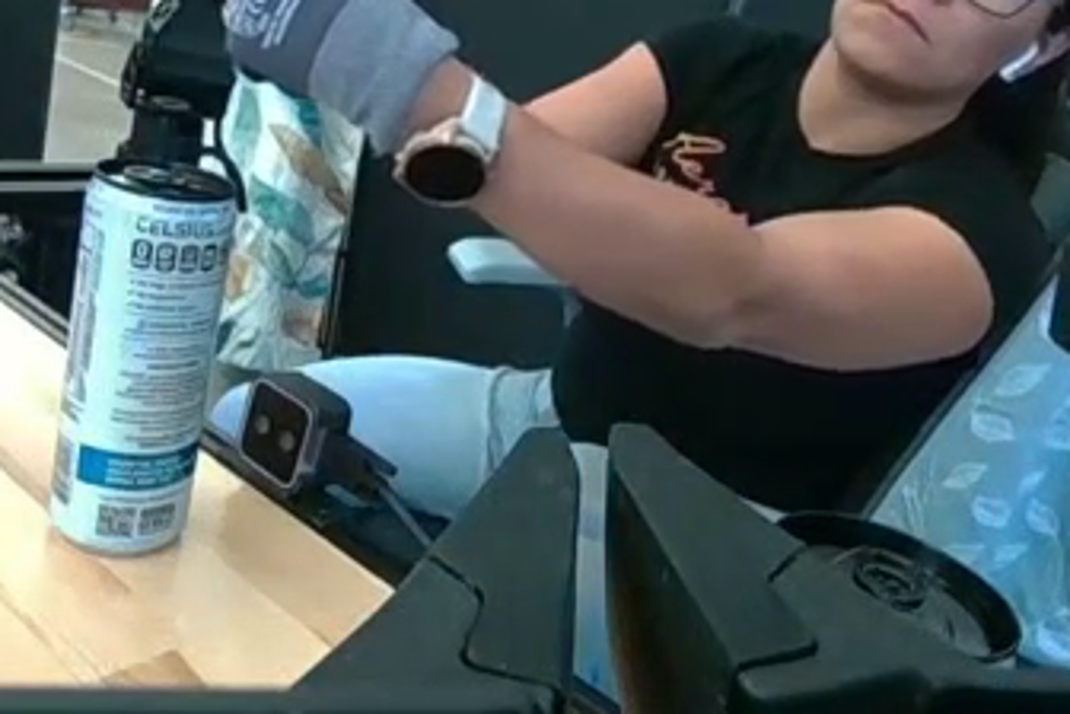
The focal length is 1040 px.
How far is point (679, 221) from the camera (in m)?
0.52
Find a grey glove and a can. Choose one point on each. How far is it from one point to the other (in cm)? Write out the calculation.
Grey glove: pixel (329, 33), depth ≈ 41.4 cm
Can: pixel (157, 208), depth ≈ 39.2 cm
Difference across the image ≈ 9.5 cm
Depth difference = 41.4 - 39.2 = 2.2 cm
Total distance = √(difference across the image² + depth difference²) = √(9.5² + 2.2²) = 9.8 cm
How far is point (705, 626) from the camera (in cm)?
6.6
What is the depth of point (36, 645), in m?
0.37
